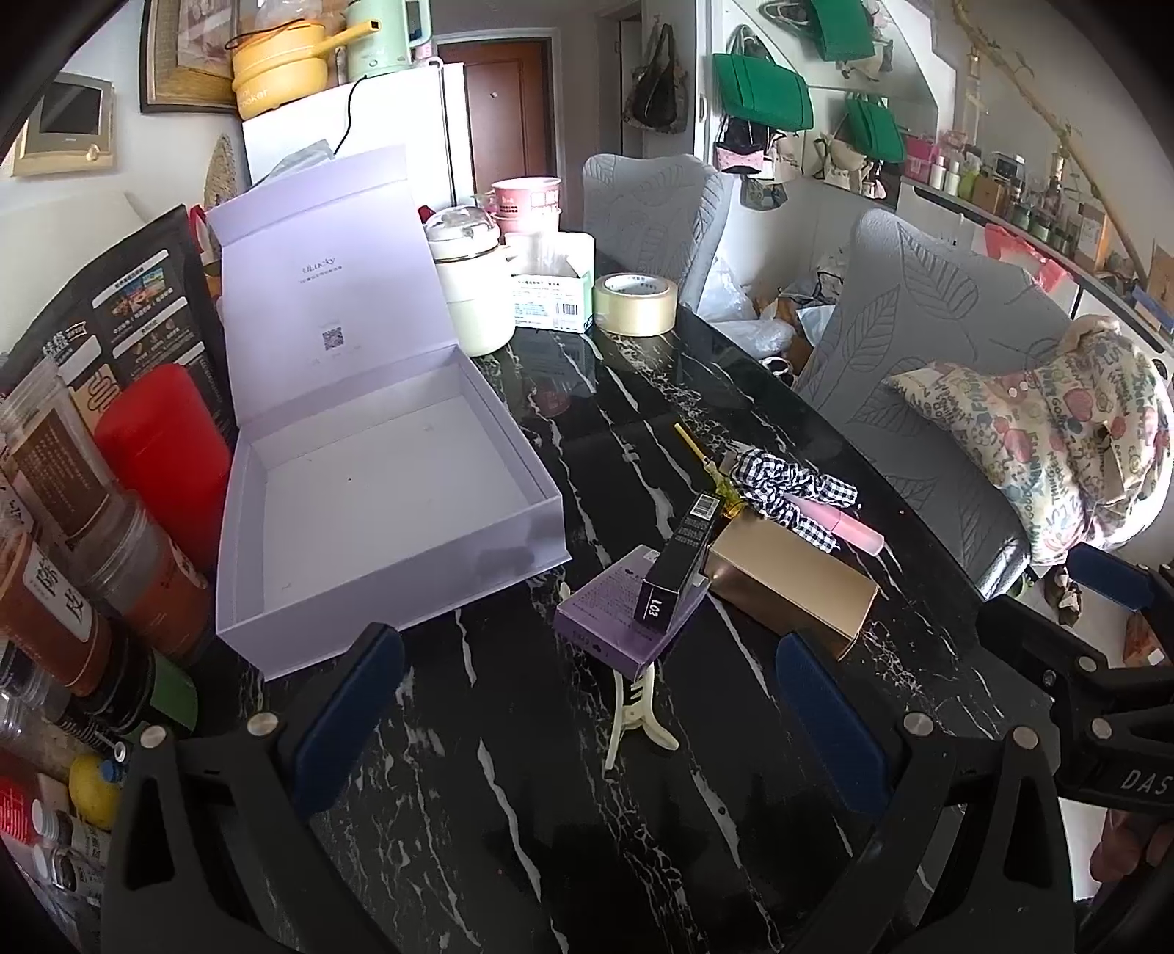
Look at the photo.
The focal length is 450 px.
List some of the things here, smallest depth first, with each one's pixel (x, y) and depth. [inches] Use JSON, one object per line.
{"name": "purple small box", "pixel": [598, 618], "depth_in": 8.3}
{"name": "black small box", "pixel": [671, 574], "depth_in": 8.3}
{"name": "gold box", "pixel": [757, 565], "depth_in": 9.3}
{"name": "black white checkered scrunchie", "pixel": [762, 478], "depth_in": 10.0}
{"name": "pink tube", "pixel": [858, 535], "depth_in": 10.5}
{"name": "lavender gift box", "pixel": [377, 475], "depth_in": 13.5}
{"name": "clear tape roll", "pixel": [625, 304], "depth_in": 19.0}
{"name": "gray chair", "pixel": [666, 217], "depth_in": 25.2}

